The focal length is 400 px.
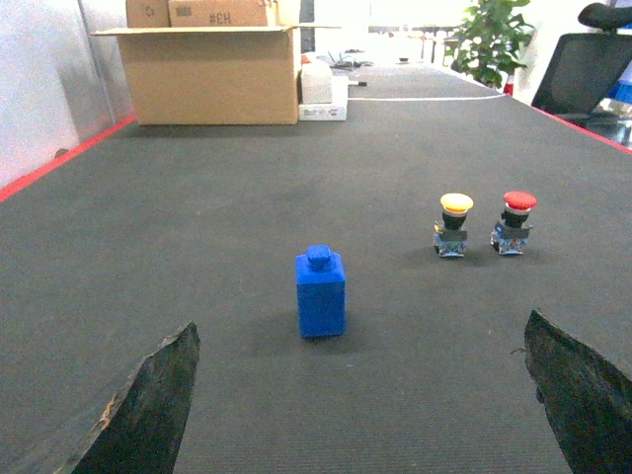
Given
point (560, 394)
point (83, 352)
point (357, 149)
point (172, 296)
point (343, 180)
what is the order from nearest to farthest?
point (560, 394) < point (83, 352) < point (172, 296) < point (343, 180) < point (357, 149)

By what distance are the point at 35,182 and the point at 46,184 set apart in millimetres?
34

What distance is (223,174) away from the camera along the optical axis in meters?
0.802

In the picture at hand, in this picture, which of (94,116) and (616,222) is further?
(94,116)

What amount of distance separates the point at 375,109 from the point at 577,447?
50.98 inches

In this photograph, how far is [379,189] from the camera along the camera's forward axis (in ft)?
2.390

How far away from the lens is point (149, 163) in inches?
34.10

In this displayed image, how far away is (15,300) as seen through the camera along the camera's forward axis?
463 millimetres

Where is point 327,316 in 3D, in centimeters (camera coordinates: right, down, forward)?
(0.1, 6.8, 39.1)

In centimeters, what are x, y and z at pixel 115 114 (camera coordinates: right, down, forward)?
(-61.7, -39.1, 116.1)

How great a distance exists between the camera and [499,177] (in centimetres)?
78.2

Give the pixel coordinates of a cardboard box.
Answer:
[212, 74]

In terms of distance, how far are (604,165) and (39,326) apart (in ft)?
3.335

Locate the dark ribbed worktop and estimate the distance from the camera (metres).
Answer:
[296,178], 0.782 metres

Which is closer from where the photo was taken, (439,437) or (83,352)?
(439,437)

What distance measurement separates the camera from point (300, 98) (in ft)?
3.788

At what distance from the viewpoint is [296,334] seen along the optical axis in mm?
409

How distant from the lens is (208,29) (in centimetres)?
94.0

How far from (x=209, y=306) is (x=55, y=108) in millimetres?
799
